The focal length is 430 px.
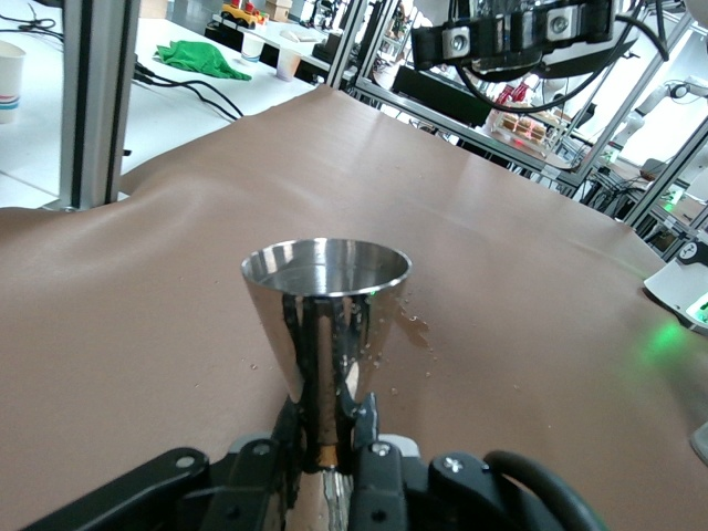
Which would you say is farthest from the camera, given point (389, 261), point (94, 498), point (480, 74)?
point (480, 74)

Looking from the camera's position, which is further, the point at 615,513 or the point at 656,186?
the point at 656,186

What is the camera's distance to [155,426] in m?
0.283

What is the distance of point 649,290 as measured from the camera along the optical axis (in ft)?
3.106

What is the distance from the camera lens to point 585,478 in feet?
1.313

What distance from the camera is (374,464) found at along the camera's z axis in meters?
0.111

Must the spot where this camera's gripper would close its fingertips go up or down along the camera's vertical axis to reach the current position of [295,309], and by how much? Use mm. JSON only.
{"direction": "up", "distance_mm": 53}

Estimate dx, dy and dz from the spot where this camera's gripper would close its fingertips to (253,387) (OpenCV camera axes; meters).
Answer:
(-0.072, 0.031, 0.176)

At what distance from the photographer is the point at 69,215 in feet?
1.302

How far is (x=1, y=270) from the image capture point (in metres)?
0.329

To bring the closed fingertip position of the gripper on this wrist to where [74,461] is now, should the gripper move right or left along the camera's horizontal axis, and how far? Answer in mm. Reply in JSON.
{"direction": "left", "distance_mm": 155}

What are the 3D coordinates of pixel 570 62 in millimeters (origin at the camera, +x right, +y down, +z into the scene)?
(162, -158, 324)

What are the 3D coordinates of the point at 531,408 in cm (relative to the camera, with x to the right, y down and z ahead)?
(18.6, 14.8, 45.5)

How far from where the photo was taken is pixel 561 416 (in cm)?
46.4

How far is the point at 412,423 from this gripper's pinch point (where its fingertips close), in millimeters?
228

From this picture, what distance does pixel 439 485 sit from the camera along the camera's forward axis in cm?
10.6

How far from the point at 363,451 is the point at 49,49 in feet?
3.324

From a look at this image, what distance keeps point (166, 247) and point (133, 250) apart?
0.034m

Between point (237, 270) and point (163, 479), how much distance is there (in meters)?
0.364

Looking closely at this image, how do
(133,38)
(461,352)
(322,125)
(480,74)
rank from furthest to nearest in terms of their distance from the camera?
(322,125) → (461,352) → (133,38) → (480,74)

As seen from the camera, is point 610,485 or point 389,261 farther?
point 610,485

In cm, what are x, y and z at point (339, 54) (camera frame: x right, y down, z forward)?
(-6.2, -73.1, 144.7)

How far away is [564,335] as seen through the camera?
2.054ft

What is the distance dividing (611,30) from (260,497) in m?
0.370

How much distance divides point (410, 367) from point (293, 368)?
0.332m

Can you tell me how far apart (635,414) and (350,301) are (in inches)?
22.41

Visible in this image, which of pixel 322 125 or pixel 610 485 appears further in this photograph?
pixel 322 125
